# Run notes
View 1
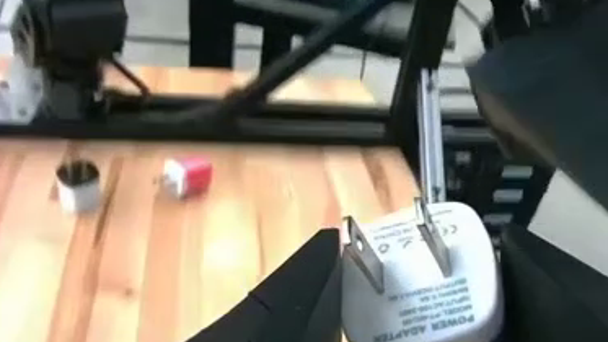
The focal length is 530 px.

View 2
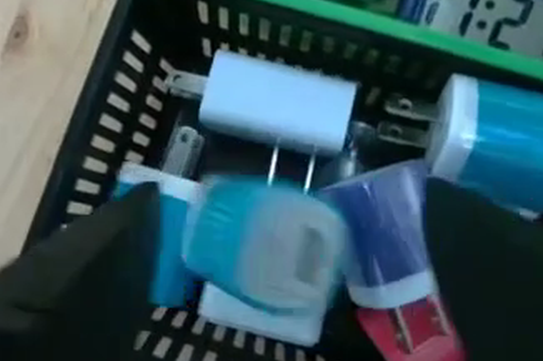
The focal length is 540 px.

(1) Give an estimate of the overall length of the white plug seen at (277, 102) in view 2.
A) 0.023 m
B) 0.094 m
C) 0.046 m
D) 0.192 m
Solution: C) 0.046 m
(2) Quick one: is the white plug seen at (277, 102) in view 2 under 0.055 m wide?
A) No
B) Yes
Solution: B) Yes
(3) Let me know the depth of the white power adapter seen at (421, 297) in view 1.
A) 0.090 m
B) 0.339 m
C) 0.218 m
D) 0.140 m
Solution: A) 0.090 m
